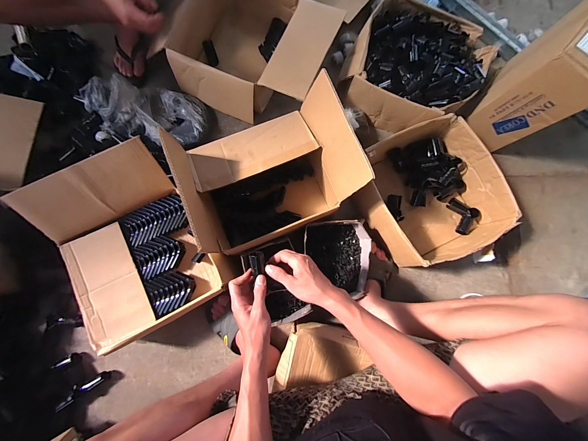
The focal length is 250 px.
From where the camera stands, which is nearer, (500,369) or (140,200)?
(500,369)

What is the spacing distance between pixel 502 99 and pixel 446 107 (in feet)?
0.41

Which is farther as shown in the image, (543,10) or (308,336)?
(543,10)

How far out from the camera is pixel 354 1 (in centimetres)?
80.1

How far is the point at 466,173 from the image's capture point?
0.72 metres

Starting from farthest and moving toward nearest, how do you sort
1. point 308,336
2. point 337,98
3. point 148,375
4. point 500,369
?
point 148,375, point 308,336, point 337,98, point 500,369

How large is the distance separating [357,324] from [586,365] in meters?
0.29

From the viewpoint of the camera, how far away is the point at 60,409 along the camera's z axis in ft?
2.03

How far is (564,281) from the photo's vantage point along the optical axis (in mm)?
727

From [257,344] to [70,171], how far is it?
527mm

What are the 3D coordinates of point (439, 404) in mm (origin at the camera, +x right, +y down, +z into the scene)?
(206, 260, 354)

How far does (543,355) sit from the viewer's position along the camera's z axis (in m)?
0.36

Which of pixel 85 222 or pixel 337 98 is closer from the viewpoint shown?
pixel 337 98

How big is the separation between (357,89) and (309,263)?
52.5 cm

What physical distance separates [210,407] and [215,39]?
101.8cm

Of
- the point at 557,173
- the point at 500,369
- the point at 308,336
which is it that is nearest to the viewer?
the point at 500,369

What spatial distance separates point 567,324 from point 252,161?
0.62 m

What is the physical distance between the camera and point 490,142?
0.74m

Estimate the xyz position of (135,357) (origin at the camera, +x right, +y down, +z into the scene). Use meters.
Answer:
(-0.426, 0.368, 0.674)

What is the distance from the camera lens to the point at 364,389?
464 millimetres

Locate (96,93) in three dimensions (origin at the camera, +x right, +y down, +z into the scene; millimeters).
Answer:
(-595, -382, 753)

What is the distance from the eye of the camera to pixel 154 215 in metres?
0.64

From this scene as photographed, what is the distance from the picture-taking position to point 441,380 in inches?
14.04
